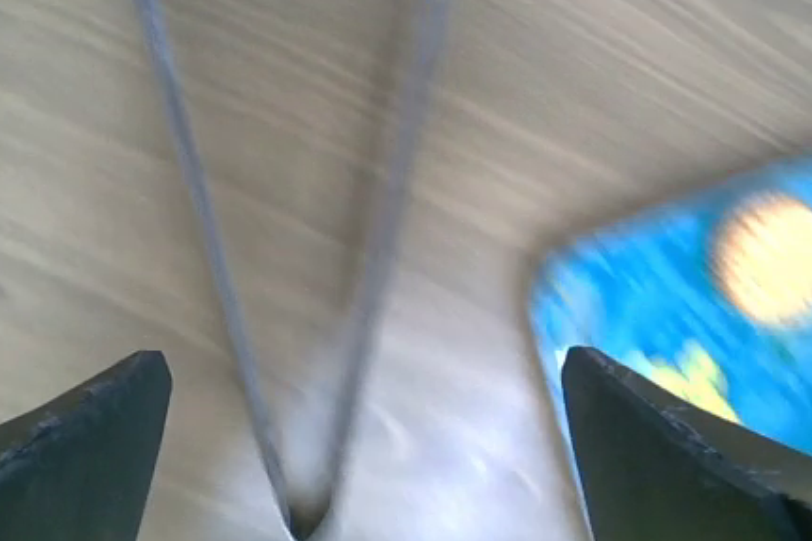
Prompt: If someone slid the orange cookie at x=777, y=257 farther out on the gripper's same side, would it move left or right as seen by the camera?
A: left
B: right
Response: B

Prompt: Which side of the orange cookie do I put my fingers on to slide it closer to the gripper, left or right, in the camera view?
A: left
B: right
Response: B

